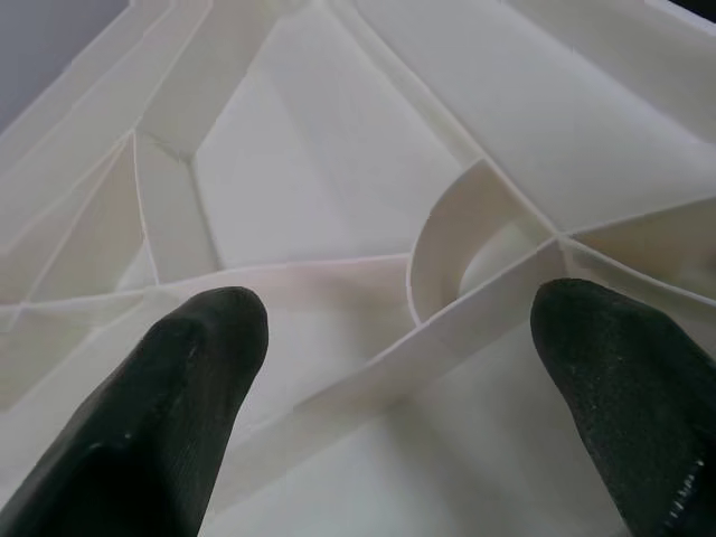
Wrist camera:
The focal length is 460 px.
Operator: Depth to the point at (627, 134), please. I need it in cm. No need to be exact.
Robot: 12 centimeters.
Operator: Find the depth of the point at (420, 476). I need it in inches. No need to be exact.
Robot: 5 inches.
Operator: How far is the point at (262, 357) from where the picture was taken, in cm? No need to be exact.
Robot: 10 centimeters.
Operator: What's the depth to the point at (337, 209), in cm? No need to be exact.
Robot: 17 centimeters.
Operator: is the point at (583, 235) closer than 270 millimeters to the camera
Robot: Yes.
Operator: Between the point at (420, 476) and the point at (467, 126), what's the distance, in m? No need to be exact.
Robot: 0.11 meters.
